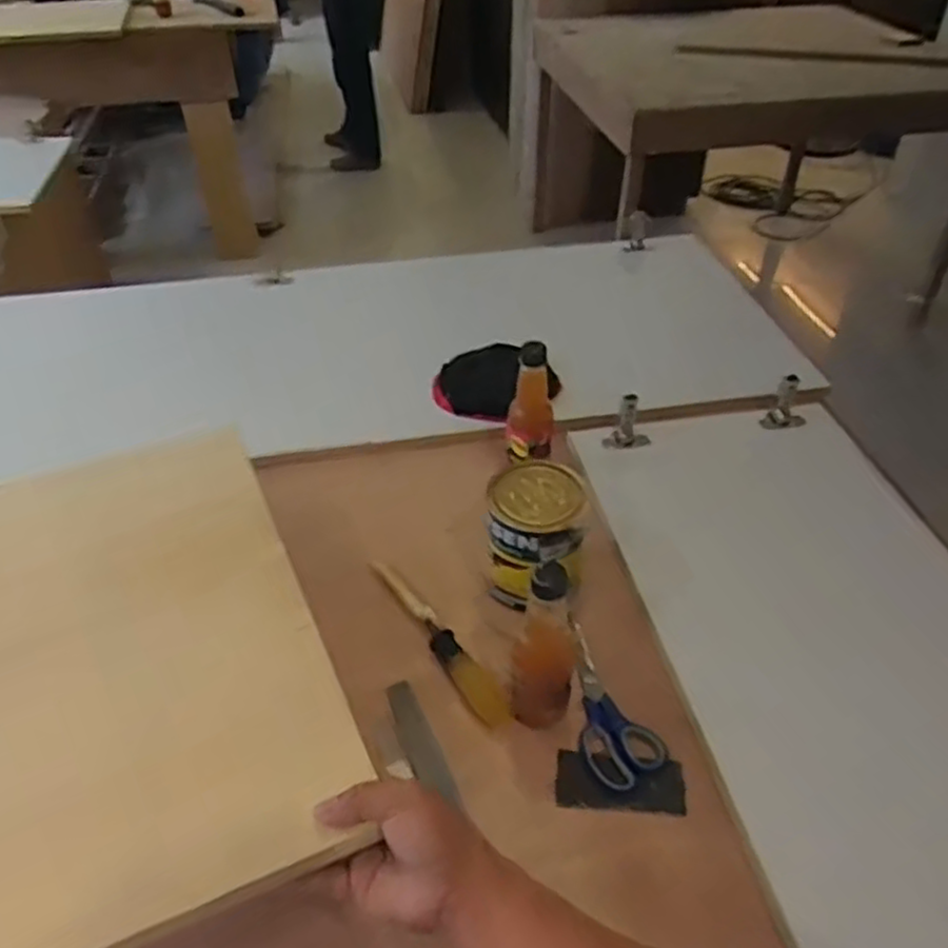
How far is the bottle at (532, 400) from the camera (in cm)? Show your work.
Edge pixels: (530, 341), (529, 458)
Physical size ~ 13.6 cm
Size in pixels = sqrt((530 - 529)**2 + (458 - 341)**2) = 117 px
Focal length ~ 790 px
Depth = focal length * physical size / size in pixels = 790 * 13.6 / 117 = 91.8 cm
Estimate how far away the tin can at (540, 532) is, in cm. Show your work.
Edge pixels: (523, 461), (523, 611)
Physical size ~ 15.8 cm
Size in pixels = 611 - 461 = 150 px
Depth = focal length * physical size / size in pixels = 790 * 15.8 / 150 = 83.2 cm
